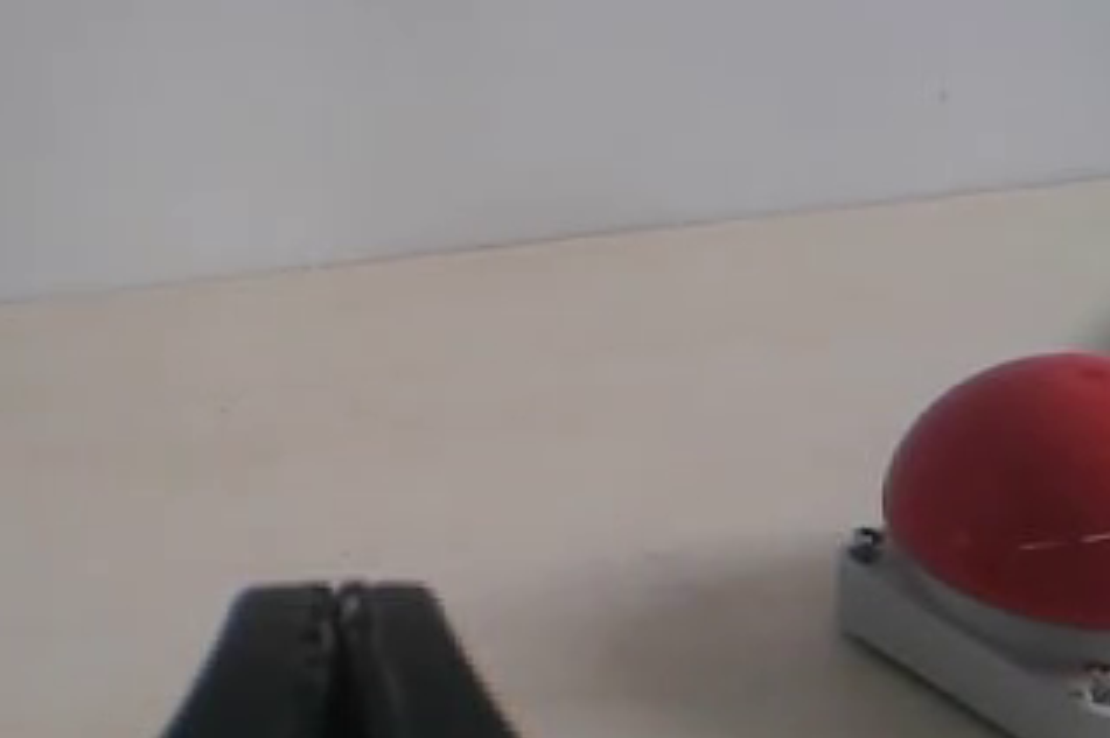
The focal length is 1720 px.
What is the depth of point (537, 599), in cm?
49.1
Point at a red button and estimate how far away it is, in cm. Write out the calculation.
Pixel: (1069, 487)
Opposite edges: (1087, 355), (1087, 627)
Apparent size = 627 − 355 = 272 px
Physical size ≈ 6.8 cm
Distance = focal length × physical size / apparent size = 1720 × 6.8 / 272 = 43.0 cm
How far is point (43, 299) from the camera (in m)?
0.716
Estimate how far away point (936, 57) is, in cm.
67.5
